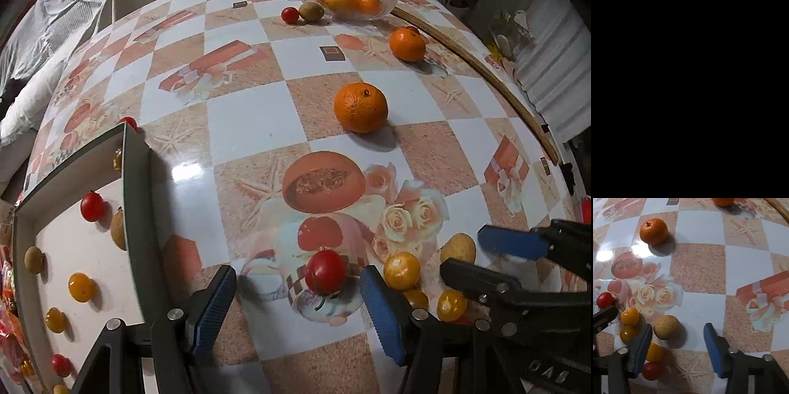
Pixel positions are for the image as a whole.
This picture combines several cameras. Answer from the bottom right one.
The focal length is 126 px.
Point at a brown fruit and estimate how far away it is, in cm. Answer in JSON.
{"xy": [666, 327], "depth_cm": 11.3}
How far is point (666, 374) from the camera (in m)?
0.125
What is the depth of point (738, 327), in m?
0.121
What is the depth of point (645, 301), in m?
0.145
